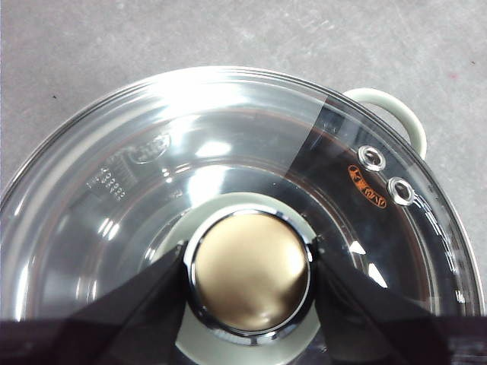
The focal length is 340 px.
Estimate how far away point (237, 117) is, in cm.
19.3
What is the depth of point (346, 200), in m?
0.202
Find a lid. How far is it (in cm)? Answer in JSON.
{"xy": [93, 208], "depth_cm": 18.0}
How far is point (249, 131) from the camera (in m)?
0.197
